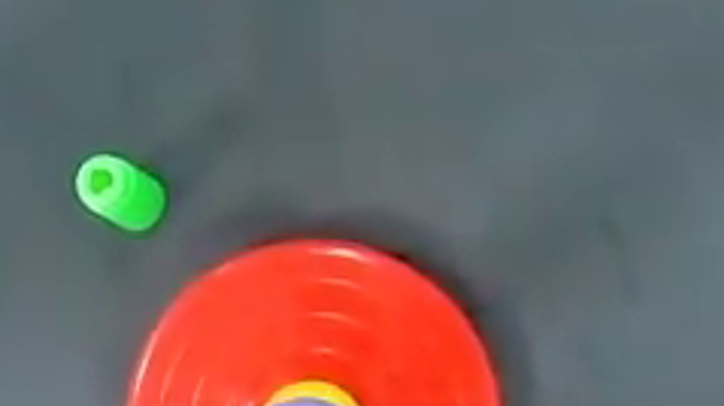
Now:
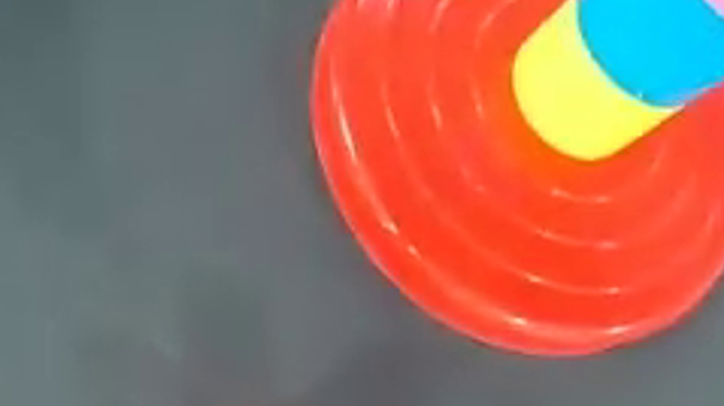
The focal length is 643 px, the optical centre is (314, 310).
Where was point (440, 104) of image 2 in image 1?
out of view
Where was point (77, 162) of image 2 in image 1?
out of view
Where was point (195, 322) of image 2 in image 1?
out of view
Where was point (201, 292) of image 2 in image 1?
out of view
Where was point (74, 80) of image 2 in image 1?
out of view
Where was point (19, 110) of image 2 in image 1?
out of view
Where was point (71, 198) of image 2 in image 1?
out of view
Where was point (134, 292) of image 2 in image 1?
out of view
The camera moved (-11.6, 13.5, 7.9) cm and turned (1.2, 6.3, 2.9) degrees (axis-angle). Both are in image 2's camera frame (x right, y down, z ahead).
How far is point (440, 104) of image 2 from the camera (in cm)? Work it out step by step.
In image 1: out of view, so can't triangulate
Depth by eye ≈ 18.8 cm
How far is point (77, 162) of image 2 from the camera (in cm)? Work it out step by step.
In image 1: out of view, so can't triangulate
Depth by eye ≈ 20.3 cm
